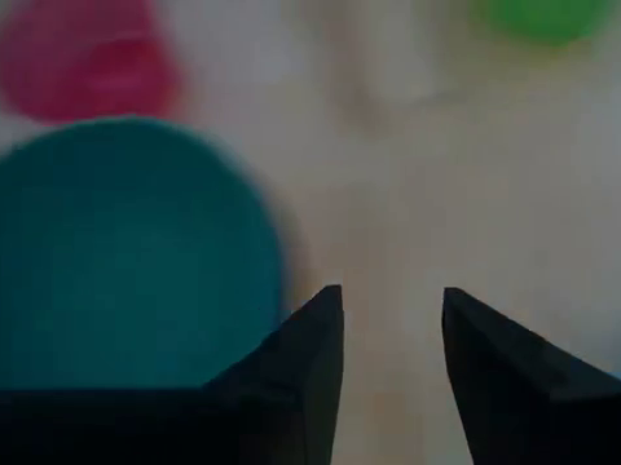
The distance from the camera to the point at (364, 397) is 22.1cm.
Of the two, the point at (242, 269) and the point at (555, 165), the farther is the point at (555, 165).
The depth of the point at (443, 233) is 24.5cm.
In this photo, of the point at (171, 132) and the point at (282, 204), the one closer to the camera is the point at (171, 132).
From the lens, the point at (461, 20) is about 29.7cm away.
The actual distance between the point at (555, 165) and the point at (364, 397) is close to 18.2cm.
